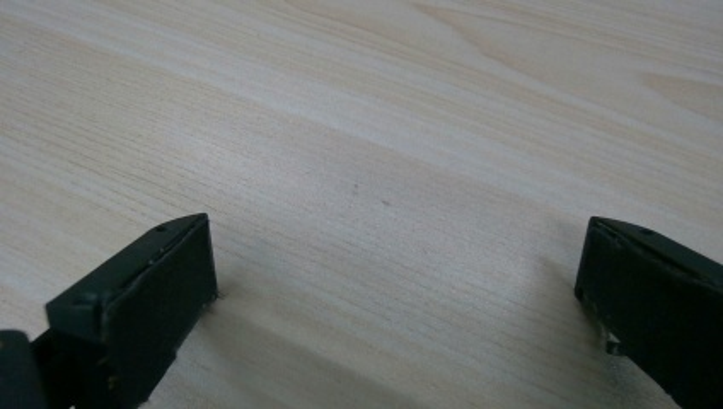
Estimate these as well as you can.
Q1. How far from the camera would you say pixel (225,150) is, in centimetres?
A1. 12.0 centimeters from the camera.

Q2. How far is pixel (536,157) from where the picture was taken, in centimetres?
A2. Looks like 11.9 centimeters.

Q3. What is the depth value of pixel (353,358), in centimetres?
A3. The depth is 9.3 centimeters.

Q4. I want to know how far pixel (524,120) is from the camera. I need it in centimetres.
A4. Looks like 12.6 centimeters.

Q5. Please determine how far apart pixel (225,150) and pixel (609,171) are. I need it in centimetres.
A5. Roughly 12.3 centimeters in a straight line.

